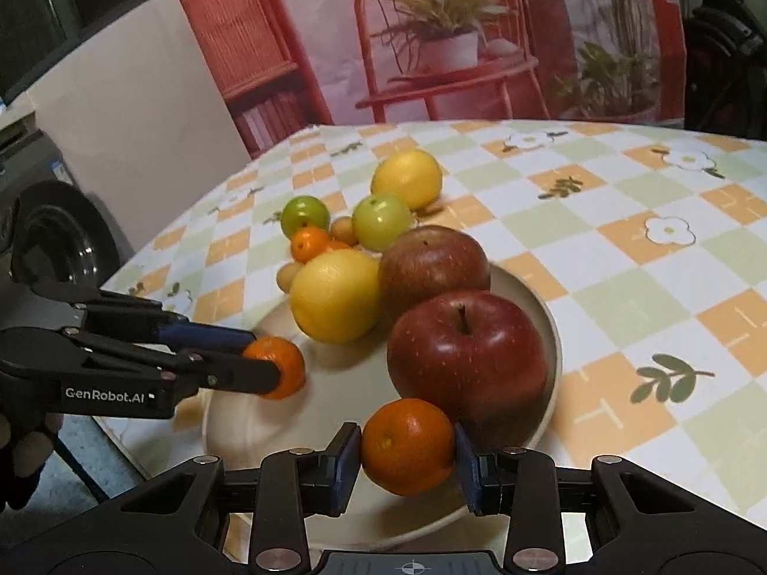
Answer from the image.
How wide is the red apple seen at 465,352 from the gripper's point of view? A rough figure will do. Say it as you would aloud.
six centimetres
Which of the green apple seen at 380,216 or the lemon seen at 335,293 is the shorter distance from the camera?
the lemon
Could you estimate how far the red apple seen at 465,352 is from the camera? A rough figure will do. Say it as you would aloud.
sixteen centimetres
